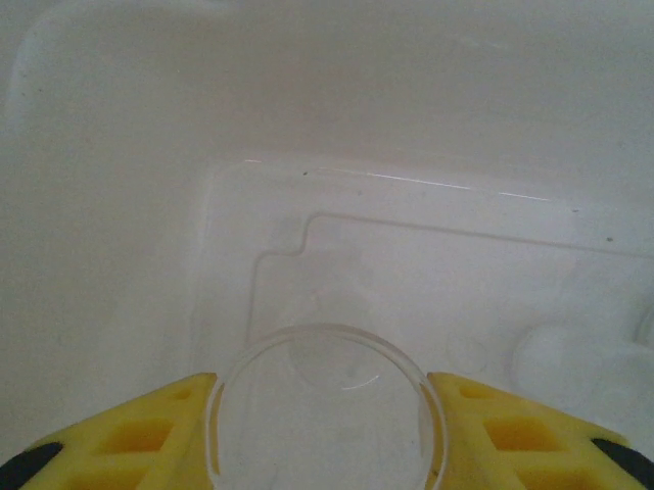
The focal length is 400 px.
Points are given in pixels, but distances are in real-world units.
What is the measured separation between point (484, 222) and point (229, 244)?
0.375ft

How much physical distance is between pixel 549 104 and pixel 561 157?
2.4cm

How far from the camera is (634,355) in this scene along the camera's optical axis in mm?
184

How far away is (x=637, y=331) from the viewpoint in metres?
0.184

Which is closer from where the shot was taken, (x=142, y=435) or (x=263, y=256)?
(x=142, y=435)

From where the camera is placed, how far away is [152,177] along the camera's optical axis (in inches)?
7.00

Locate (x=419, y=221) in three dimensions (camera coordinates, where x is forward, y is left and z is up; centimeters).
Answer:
(17.9, -4.4, 1.1)

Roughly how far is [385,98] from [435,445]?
13.8cm

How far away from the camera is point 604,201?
0.587 feet

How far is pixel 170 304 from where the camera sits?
0.578 ft

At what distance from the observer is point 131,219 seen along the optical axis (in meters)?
0.179

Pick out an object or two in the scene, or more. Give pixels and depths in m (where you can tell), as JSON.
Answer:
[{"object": "dish", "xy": [328, 440]}, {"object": "bin", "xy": [307, 121], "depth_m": 0.175}]

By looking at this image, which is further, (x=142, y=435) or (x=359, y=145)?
(x=359, y=145)

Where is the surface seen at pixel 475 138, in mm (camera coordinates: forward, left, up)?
(176, -68, 48)

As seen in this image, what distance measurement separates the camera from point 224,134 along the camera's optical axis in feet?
0.575

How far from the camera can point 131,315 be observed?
0.179 m

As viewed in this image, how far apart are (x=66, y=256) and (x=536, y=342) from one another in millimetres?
217
